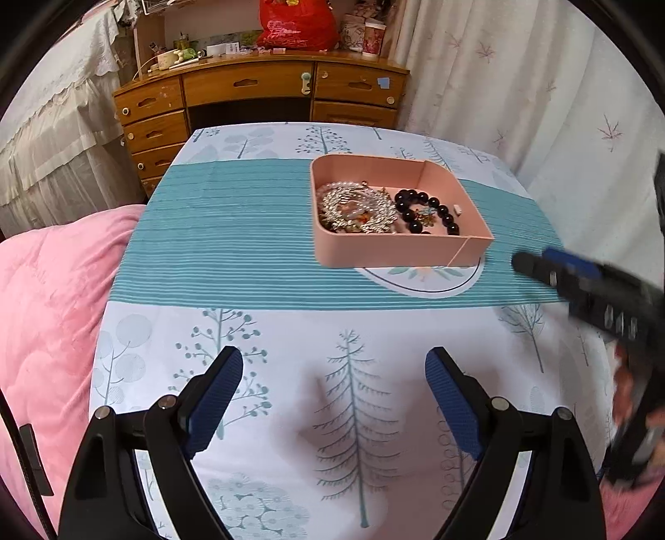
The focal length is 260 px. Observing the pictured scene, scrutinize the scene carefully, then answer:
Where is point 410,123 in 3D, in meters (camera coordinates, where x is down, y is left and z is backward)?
(-0.580, -0.290, -0.777)

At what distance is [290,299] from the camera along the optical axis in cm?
21.6

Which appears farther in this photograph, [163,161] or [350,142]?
[163,161]

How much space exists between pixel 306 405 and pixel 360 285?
0.12m

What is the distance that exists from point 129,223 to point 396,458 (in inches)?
23.46

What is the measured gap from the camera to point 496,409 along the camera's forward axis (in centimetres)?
6.5

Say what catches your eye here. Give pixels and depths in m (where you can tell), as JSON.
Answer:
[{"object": "pink quilt", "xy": [50, 315]}, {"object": "round white mat", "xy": [428, 283], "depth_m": 0.240}, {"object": "wooden desk", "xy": [258, 91], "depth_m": 0.715}, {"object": "black bead bracelet", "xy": [428, 209]}, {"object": "red bag", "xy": [297, 23]}]

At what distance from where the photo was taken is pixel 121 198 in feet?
2.85

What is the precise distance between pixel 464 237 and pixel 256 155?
297 millimetres

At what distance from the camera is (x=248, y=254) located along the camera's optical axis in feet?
0.78

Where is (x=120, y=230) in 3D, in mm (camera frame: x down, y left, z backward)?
(-106, 436, -387)

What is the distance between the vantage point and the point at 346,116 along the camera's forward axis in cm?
85.1

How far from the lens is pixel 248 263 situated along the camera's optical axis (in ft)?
0.76

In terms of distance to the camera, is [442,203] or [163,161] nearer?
[442,203]

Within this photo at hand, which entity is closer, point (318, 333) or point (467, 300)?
point (318, 333)

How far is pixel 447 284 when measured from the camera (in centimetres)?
24.1

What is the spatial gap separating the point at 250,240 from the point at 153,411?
0.663 ft

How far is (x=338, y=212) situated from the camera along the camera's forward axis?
0.23 meters
